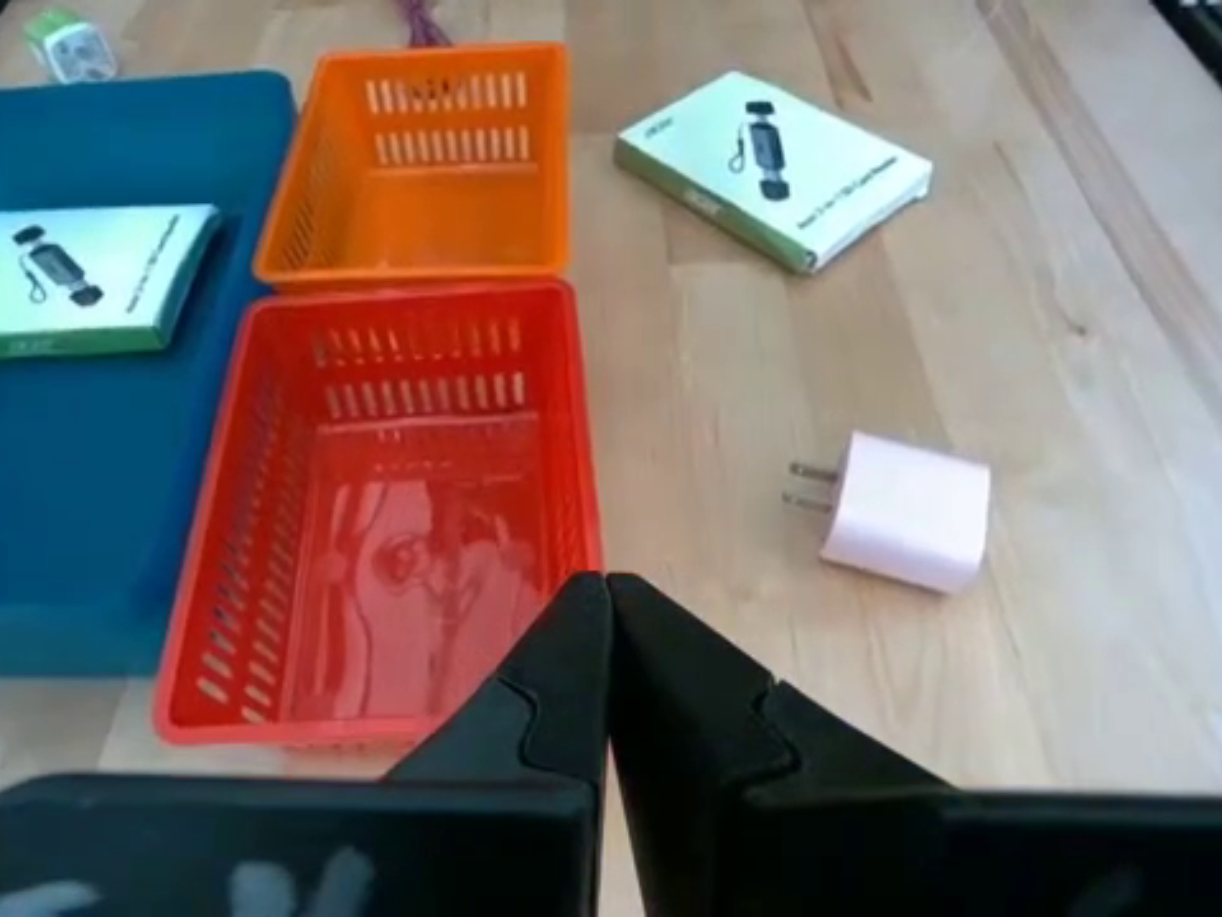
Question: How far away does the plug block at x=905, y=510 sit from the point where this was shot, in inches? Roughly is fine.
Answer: Approximately 10 inches.

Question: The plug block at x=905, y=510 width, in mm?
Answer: It measures about 42 millimetres.

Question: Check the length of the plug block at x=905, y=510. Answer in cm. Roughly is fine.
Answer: Around 6 centimetres long.

